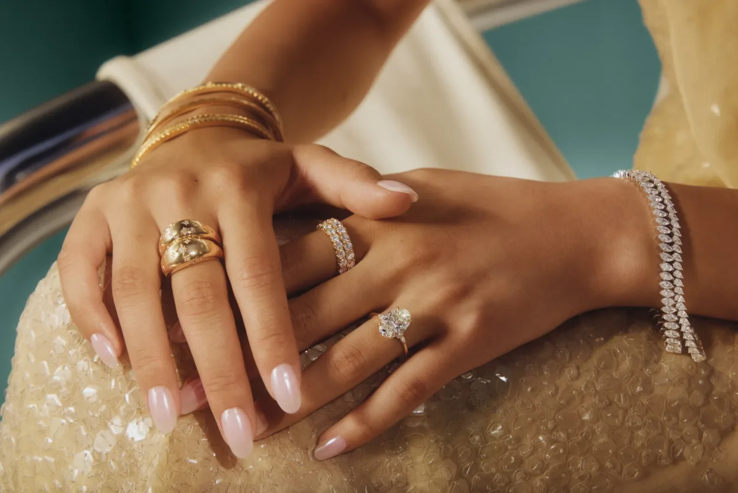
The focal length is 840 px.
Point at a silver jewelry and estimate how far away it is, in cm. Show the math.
Location: (669, 265)
Opposite edges: (648, 172), (696, 362)
Size in the image = sqrt((696 - 648)**2 + (362 - 172)**2) = 196 px
True size ~ 6.8 cm
Distance from the camera = focal length * true size / size in the image = 840 * 6.8 / 196 = 29.1 cm
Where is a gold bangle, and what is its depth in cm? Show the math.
Location: (200, 125)
Opposite edges: (138, 150), (260, 123)
Size in the image = sqrt((260 - 138)**2 + (150 - 123)**2) = 125 px
True size ~ 5.0 cm
Distance from the camera = focal length * true size / size in the image = 840 * 5.0 / 125 = 33.6 cm
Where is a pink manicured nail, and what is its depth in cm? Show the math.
Location: (238, 431)
Opposite edges: (230, 409), (245, 457)
Size in the image = sqrt((245 - 230)**2 + (457 - 409)**2) = 50 px
True size ~ 1.5 cm
Distance from the camera = focal length * true size / size in the image = 840 * 1.5 / 50 = 25.2 cm
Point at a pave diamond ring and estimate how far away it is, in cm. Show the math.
Location: (339, 243)
Opposite edges: (329, 219), (350, 268)
Size in the image = sqrt((350 - 329)**2 + (268 - 219)**2) = 53 px
True size ~ 1.8 cm
Distance from the camera = focal length * true size / size in the image = 840 * 1.8 / 53 = 28.5 cm
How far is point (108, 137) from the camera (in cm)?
43.4
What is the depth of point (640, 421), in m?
0.285
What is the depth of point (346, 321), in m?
0.275
